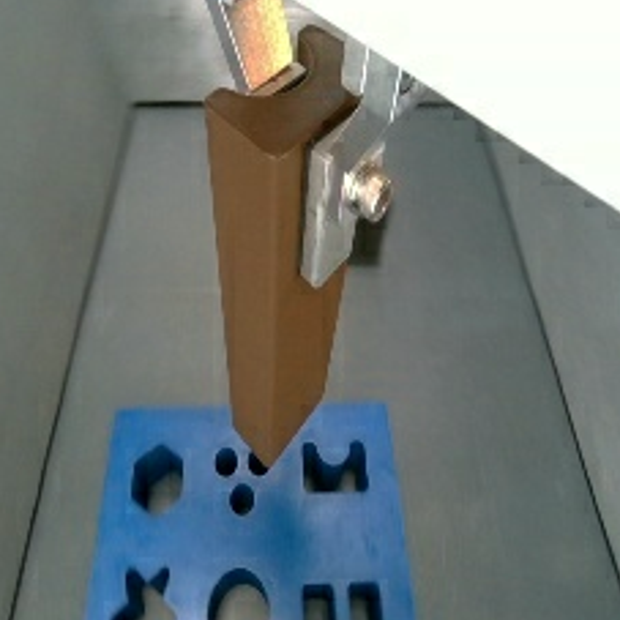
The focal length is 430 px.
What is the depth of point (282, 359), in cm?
17.2
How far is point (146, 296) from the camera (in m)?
0.475
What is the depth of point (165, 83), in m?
0.613
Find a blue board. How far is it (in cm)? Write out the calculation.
Pixel: (323, 525)
Endpoints: (99, 535), (402, 535)
Span in pixels = 402 - 99 = 303 px
Real span: about 22.6 cm
Distance from the camera = focal length * real span / span in pixels = 430 * 22.6 / 303 = 32.1 cm
